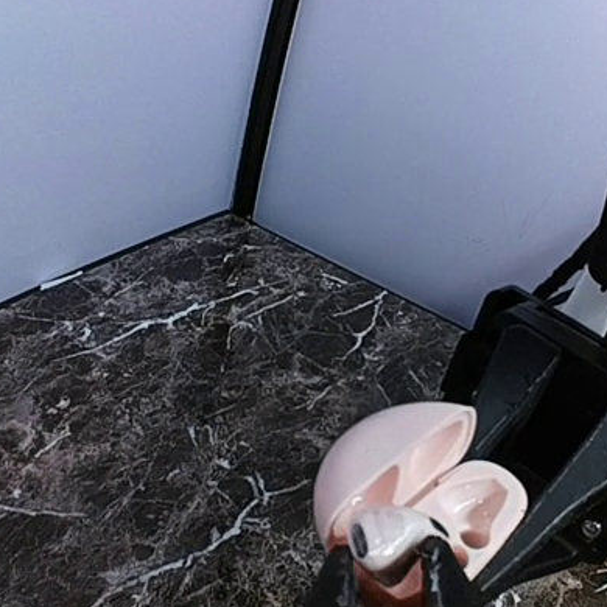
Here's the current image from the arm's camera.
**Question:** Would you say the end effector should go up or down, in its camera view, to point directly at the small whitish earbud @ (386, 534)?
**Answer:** Up

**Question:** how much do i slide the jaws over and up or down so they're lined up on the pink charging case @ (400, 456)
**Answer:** 0.2 centimetres to the right, 1.3 centimetres up

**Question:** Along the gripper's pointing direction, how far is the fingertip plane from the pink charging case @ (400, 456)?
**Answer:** 1.7 centimetres

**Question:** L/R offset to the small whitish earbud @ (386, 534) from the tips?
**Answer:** 0.1 centimetres to the left

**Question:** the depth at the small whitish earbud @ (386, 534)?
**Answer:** 8.7 centimetres

